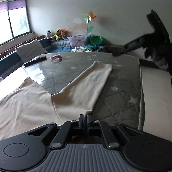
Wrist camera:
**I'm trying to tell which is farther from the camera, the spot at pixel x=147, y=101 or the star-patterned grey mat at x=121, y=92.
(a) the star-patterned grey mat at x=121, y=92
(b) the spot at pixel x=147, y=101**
b

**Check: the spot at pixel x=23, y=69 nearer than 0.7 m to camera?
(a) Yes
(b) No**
a

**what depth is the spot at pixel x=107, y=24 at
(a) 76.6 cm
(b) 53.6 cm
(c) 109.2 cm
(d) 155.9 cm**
d

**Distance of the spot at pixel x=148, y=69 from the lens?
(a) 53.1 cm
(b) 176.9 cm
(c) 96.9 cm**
b

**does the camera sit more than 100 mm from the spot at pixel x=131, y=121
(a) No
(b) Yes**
b

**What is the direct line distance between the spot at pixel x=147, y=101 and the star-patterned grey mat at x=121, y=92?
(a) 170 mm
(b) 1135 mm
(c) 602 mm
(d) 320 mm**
b

